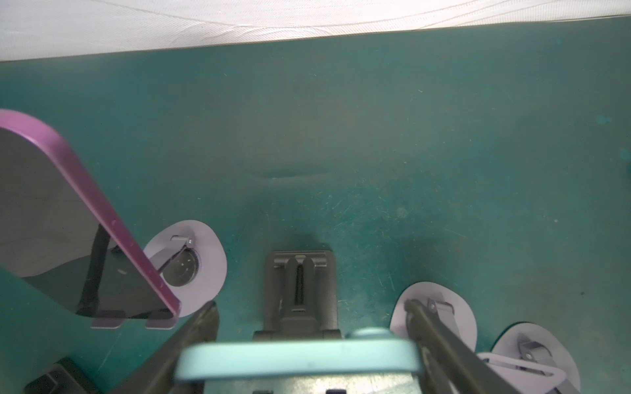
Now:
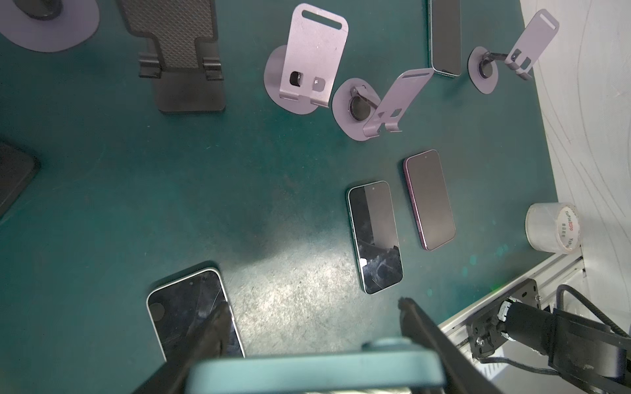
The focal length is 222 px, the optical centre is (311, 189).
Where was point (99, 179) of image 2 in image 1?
out of view
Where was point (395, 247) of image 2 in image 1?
out of view
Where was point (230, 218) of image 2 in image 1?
out of view
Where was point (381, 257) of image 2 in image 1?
out of view
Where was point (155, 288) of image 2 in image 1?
out of view
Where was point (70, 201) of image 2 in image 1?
out of view
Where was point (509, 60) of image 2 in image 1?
out of view
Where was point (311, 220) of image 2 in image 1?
out of view
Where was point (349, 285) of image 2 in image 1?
out of view
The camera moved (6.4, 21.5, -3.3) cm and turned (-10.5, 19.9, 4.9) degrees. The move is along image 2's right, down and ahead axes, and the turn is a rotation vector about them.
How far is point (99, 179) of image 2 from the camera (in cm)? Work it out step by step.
In image 1: out of view, so can't triangulate
Depth by eye ~ 22.1 cm
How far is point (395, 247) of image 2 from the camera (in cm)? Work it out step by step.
In image 1: out of view, so can't triangulate
Depth by eye ~ 33.2 cm
